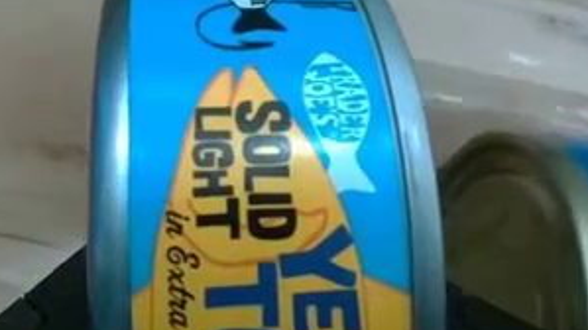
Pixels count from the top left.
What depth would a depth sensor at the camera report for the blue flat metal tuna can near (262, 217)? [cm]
Around 6.4 cm
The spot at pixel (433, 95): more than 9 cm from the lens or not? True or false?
True
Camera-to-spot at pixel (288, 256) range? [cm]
Around 6.4 cm
